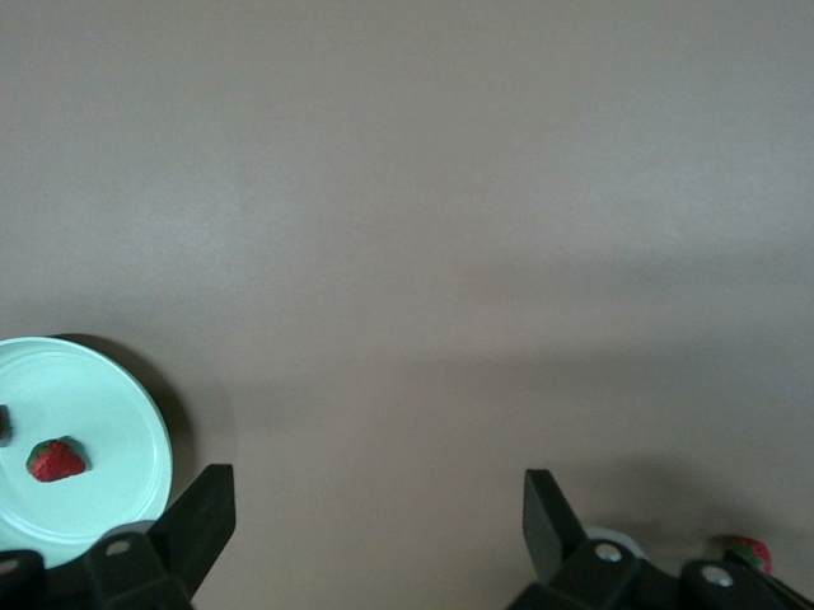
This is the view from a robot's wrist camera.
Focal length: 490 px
Q1. Which side would I find the strawberry on relative to my fingers, left or right?
A1. left

Q2. Figure out whether the plate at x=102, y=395 lies left or right of the hand.
A2. left

Q3. Compute the depth of the strawberry in camera coordinates. No need to be exact. Don't use digits.
A3. thirty-eight centimetres

Q4. How far in front of the end effector tip, along its axis, is the plate? No need to be exact. Don't use digits.
A4. twenty-three centimetres

